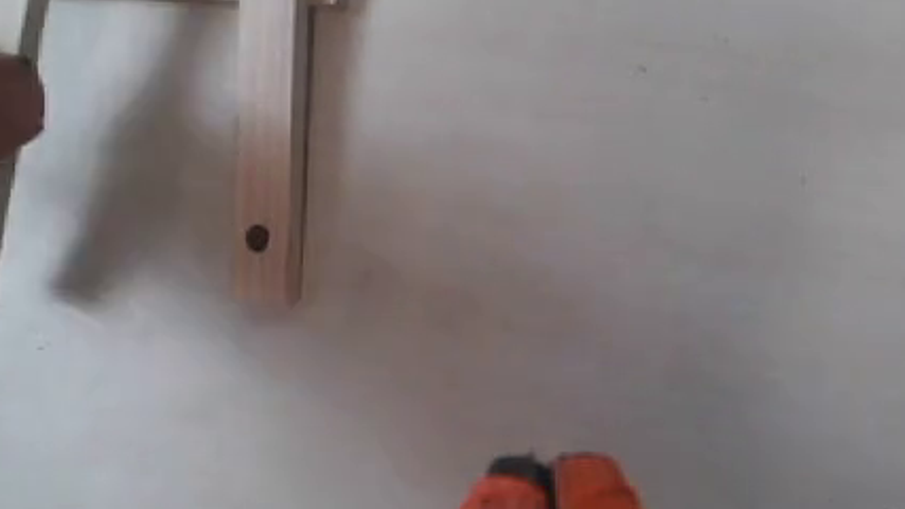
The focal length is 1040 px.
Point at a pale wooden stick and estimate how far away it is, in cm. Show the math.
Position in the image: (276, 18)
Opposite edges: (239, 100), (306, 102)
Size in the image = sqrt((306 - 239)**2 + (102 - 100)**2) = 67 px
True size ~ 1.9 cm
Distance = focal length * true size / size in the image = 1040 * 1.9 / 67 = 29.5 cm
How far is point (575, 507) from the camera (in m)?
0.101
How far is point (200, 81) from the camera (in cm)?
30.0
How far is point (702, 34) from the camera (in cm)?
25.8
